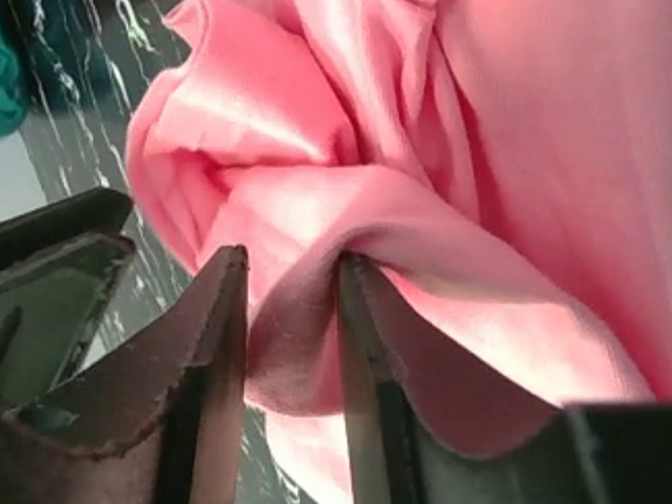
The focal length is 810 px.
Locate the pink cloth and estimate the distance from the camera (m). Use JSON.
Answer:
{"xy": [288, 302], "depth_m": 0.148}

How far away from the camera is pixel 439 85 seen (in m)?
0.18

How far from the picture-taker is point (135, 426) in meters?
0.07

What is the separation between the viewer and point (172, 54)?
340 millimetres

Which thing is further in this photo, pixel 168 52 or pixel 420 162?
pixel 168 52

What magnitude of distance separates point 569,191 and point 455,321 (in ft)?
0.11

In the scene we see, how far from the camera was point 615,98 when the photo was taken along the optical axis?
145 millimetres

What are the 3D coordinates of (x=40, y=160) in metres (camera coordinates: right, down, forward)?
(-0.255, -0.079, 0.683)

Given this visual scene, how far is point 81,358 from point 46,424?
0.614 feet

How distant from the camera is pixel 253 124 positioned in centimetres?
19.6

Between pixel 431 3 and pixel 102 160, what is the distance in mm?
381

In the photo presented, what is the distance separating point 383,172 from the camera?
0.570ft

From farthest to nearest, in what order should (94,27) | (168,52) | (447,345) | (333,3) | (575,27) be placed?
(94,27)
(168,52)
(333,3)
(575,27)
(447,345)

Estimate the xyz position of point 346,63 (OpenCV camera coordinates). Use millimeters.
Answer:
(2, -45, 189)

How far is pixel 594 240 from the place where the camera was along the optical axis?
163 mm

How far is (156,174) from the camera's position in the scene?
0.726ft

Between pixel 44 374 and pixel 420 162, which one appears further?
pixel 44 374

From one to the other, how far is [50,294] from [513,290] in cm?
14.3
